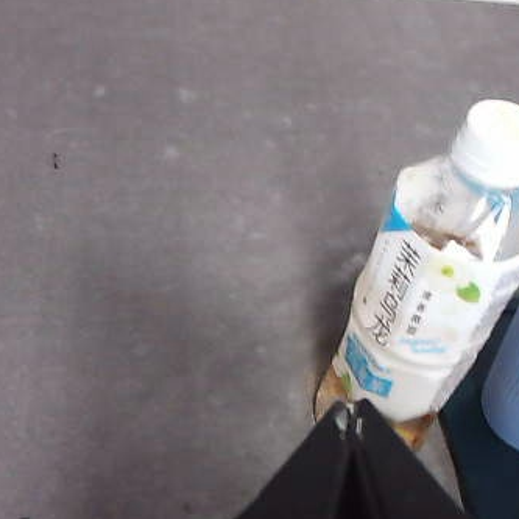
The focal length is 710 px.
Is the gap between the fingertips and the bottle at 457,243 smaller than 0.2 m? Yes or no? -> yes
